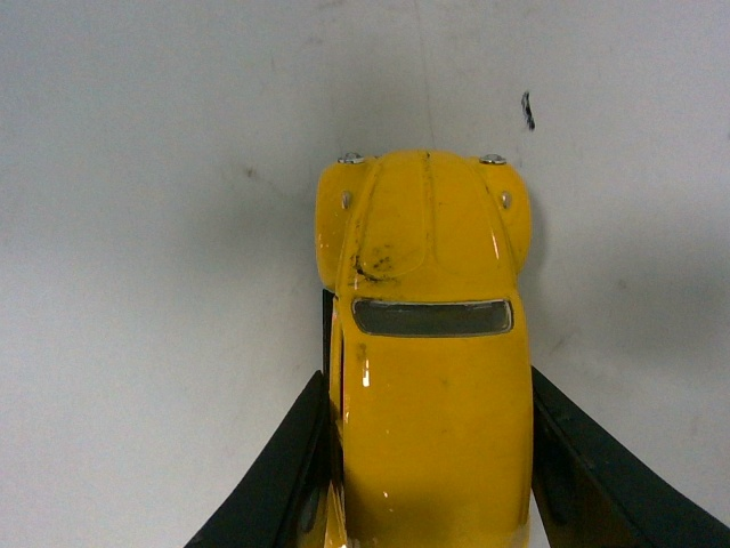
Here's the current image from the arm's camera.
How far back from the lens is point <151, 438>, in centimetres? I'd say 11.2 cm.
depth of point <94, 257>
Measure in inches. Depth: 4.5 in.
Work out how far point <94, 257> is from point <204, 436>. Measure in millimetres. Roughly 53 mm.
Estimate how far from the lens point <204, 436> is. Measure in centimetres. Roughly 11.2 cm from the viewpoint.
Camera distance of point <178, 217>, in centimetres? Roughly 11.4 cm.
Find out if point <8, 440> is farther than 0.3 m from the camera Nope.
